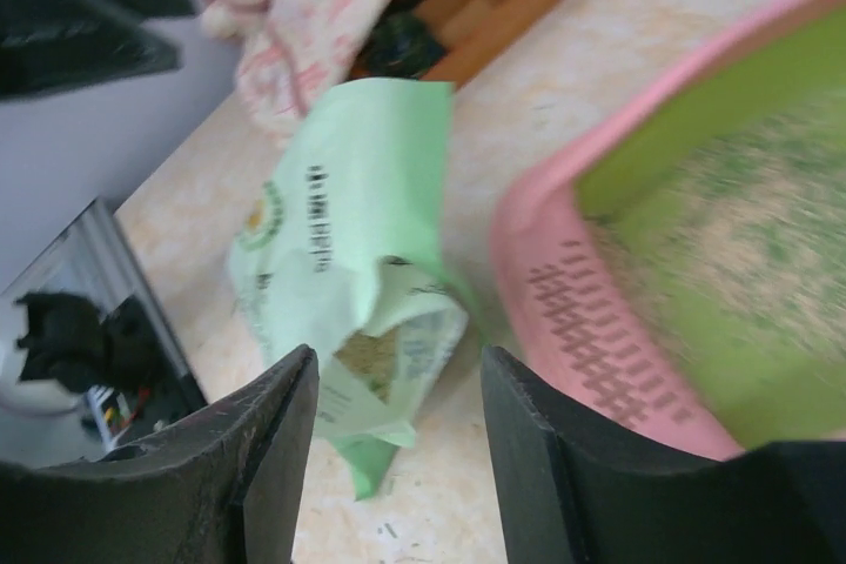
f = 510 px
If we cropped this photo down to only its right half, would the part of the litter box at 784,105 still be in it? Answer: yes
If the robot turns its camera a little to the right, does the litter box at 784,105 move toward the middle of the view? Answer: yes
